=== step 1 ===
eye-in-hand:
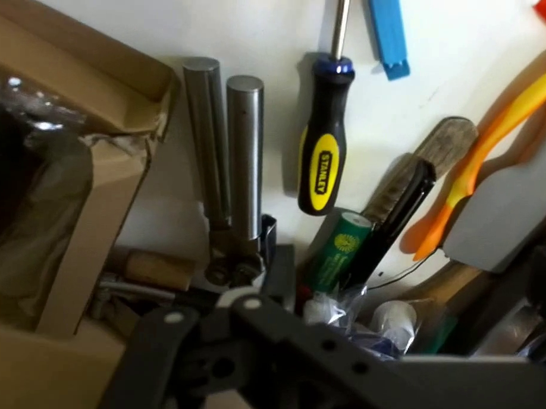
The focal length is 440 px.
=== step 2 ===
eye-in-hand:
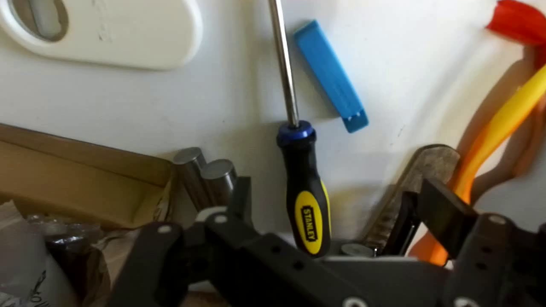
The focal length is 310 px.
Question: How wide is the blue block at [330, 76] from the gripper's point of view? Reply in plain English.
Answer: 14 millimetres wide.

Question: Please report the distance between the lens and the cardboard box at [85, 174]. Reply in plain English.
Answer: Depth: 196 millimetres.

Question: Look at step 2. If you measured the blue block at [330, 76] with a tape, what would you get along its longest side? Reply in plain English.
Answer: I'd say 61 millimetres.

